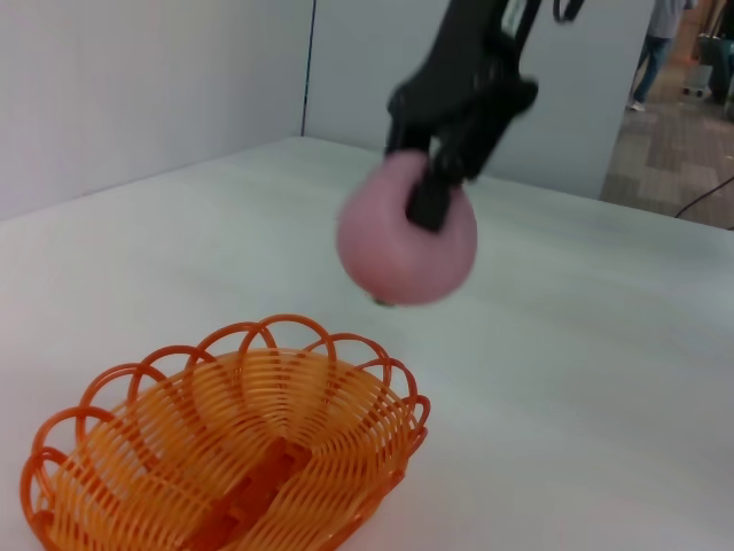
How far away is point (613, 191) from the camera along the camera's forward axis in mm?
2539

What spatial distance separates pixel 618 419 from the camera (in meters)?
0.365

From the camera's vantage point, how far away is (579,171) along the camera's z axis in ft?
2.515

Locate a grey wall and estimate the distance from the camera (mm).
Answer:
(139,93), 579 mm

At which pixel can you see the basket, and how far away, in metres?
(228, 452), 0.280 metres

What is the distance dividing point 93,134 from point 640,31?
0.526 meters

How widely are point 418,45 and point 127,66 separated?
33.9 cm

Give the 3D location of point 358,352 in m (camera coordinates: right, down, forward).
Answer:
(-0.001, 0.042, 0.391)

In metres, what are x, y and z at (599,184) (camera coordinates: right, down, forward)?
(0.261, -0.103, 0.766)

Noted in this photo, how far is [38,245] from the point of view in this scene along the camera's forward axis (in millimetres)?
470

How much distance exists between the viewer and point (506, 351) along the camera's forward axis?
0.416 meters

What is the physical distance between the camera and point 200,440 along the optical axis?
0.914 feet

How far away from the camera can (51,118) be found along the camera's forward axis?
50.5cm

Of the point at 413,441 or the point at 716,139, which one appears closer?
the point at 413,441

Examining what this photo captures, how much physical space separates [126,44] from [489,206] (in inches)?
14.00

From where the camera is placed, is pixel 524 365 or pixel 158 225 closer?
pixel 524 365

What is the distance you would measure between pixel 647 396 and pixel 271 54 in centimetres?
52.7

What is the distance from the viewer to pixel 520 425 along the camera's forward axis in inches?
13.70

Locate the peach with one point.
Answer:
(406, 245)

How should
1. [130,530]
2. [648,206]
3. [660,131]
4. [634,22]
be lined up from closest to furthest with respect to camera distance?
[130,530] < [634,22] < [648,206] < [660,131]
